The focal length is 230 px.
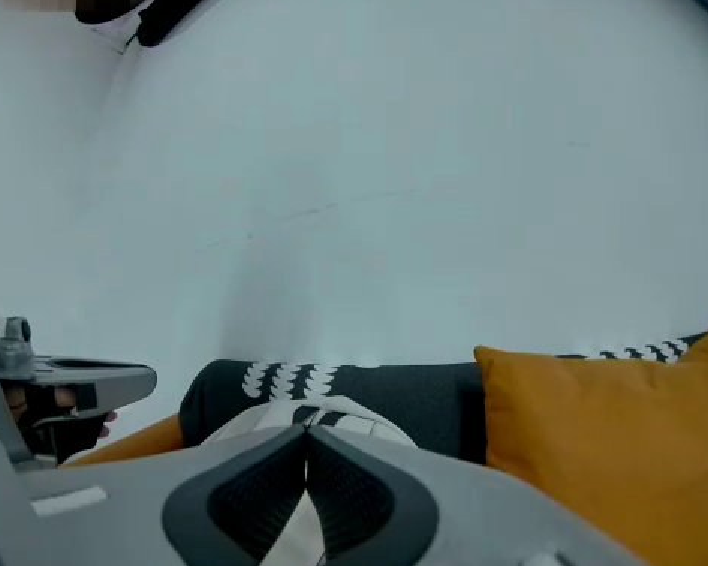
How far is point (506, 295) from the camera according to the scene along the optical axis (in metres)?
0.344

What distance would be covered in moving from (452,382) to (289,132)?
0.550m

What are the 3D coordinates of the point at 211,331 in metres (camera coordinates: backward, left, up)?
(-0.455, 0.333, -0.109)

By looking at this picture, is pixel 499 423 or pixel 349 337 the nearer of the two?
pixel 499 423

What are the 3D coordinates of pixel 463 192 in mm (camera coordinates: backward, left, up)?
(-363, -183, 152)

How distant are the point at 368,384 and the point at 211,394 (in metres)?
0.314

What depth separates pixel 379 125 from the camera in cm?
39.3

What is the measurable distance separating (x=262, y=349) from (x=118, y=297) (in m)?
0.674

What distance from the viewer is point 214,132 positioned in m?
0.474

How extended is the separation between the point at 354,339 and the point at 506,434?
267 mm

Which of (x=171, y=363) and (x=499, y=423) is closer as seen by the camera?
(x=499, y=423)

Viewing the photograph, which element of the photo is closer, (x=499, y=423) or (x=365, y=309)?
(x=499, y=423)

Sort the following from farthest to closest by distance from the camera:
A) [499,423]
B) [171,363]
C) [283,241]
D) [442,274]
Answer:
[171,363] → [283,241] → [442,274] → [499,423]

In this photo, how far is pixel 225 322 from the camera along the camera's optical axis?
0.447 metres

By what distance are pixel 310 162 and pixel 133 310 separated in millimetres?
719

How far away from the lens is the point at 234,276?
1.464 ft

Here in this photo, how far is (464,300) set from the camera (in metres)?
0.357

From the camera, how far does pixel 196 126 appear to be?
1.609ft

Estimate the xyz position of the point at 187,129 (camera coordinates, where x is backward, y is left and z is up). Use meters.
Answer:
(-0.498, 0.456, 0.474)

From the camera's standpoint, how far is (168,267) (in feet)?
1.622

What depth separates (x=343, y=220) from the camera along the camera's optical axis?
40.2 centimetres

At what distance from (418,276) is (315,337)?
0.211 m

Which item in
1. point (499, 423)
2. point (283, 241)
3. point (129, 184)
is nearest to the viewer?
point (499, 423)
